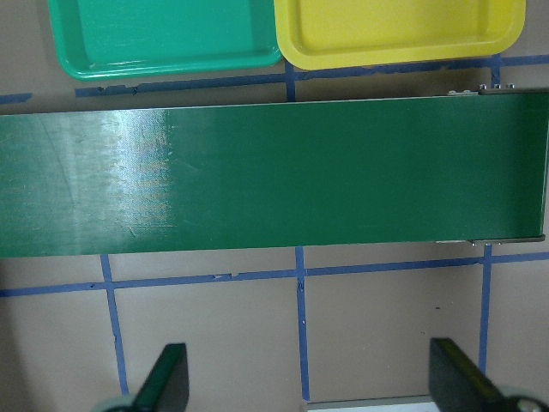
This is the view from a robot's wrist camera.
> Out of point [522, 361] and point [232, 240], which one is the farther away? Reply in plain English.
I think point [522, 361].
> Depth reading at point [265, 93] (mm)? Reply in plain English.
Maybe 461 mm.
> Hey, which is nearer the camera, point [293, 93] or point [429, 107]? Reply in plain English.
That's point [429, 107].
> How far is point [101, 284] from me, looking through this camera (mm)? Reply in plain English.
Maybe 513 mm.
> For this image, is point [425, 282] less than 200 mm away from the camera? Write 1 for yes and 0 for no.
0
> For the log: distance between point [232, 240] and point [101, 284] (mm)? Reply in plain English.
About 209 mm apart.
